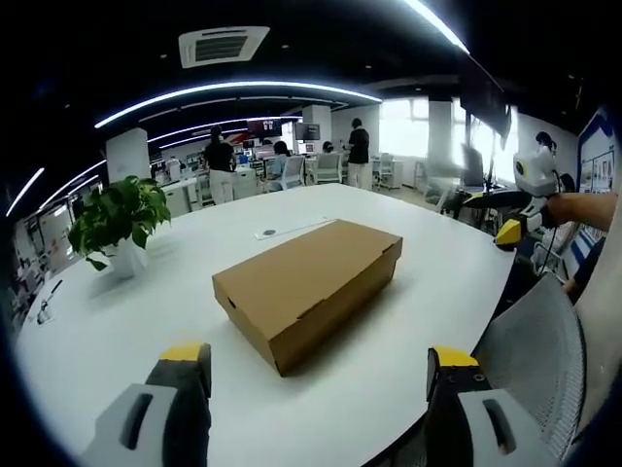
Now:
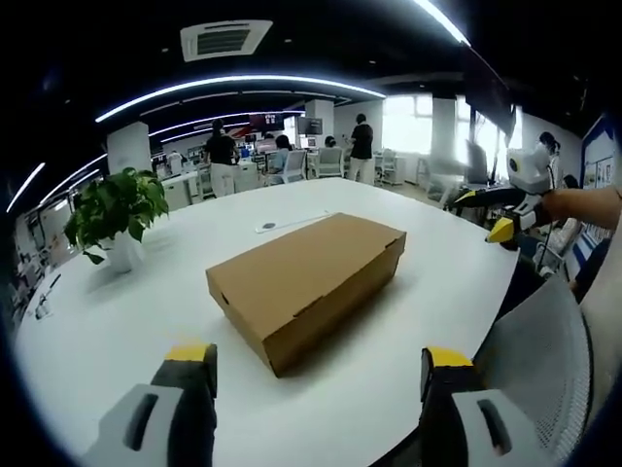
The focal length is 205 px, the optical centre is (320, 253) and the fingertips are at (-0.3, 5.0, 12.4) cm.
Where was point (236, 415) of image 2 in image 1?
[239, 414]
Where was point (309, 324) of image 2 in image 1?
[311, 326]
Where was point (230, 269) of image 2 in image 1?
[235, 275]
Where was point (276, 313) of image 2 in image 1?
[280, 316]
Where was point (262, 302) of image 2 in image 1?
[268, 305]
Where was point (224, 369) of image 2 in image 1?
[228, 369]
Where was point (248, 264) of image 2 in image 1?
[252, 270]
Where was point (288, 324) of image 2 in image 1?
[292, 325]
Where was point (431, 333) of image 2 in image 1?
[431, 333]
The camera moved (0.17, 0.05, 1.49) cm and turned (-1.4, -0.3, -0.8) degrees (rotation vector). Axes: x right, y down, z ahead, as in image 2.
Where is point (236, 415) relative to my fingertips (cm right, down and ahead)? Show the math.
Same point in image 1: (239, 414)
Lens distortion: too large to triangulate
Depth ≈ 16.6 cm
Right of the camera ≈ -9.6 cm
Down from the camera ≈ 18.7 cm
From the fingertips = (right, down, depth) - fingertips = (-9.6, 18.7, 16.6) - (-0.3, 5.0, 12.4) = (-9.3, 13.7, 4.2) cm
Would closing now pinch that exact spot? no
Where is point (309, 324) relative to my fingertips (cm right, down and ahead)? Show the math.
Same point in image 1: (311, 326)
Lens distortion: small
Without the rotation = (311, 326) rotated by (1.4, 0.3, 0.8) degrees = (311, 320)
Parallax in y = 320 - 324 = -4 px, too small to triangulate
Depth ≈ 21.9 cm
Right of the camera ≈ -1.2 cm
Down from the camera ≈ 7.9 cm
From the fingertips = (right, down, depth) - fingertips = (-1.2, 7.9, 21.9) - (-0.3, 5.0, 12.4) = (-0.9, 2.9, 9.5) cm
Would closing now pinch that exact spot? no
